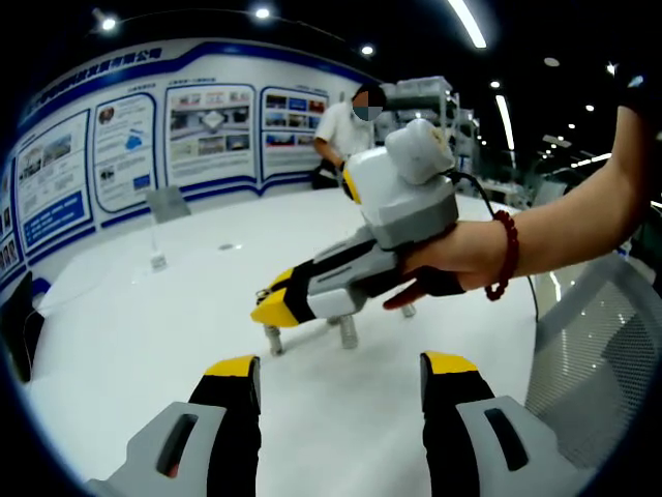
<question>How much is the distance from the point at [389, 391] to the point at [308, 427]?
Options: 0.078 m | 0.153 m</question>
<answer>0.078 m</answer>
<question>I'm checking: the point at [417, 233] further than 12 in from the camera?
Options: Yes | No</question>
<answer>No</answer>
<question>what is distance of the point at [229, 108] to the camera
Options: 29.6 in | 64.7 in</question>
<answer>64.7 in</answer>
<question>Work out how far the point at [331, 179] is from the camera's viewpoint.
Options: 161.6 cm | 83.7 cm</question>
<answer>161.6 cm</answer>
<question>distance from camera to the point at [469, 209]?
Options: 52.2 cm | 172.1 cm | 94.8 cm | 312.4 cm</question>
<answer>94.8 cm</answer>
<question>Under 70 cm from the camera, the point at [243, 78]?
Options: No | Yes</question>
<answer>No</answer>
